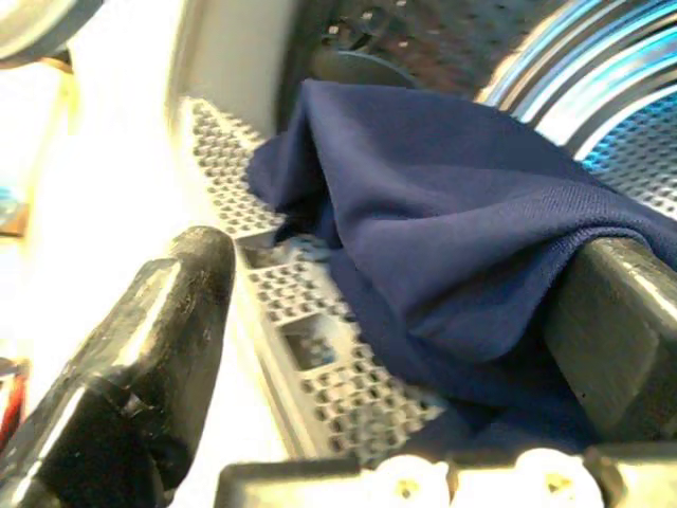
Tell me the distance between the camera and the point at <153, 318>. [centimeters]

~6.2 cm.

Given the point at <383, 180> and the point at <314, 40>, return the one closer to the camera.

The point at <383, 180>.

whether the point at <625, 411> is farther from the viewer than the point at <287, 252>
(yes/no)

No.

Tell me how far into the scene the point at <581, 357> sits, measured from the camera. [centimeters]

~7.6 cm.

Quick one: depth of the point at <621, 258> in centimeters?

~7.0 cm.

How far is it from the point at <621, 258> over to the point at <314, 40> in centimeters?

~31.8 cm.

